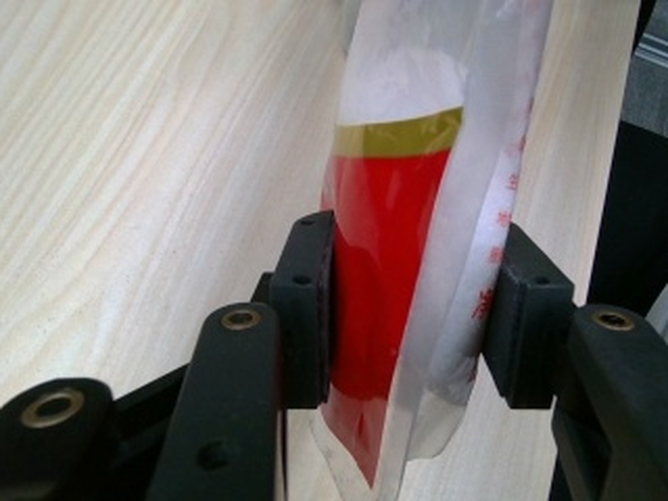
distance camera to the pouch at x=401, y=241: 0.08 metres
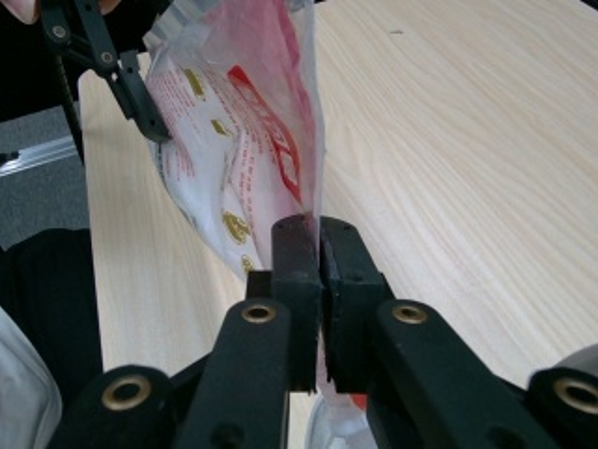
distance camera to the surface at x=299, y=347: 0.08 metres
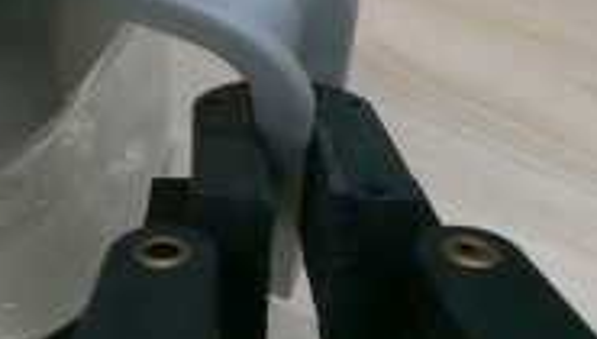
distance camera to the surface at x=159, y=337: 0.06 metres
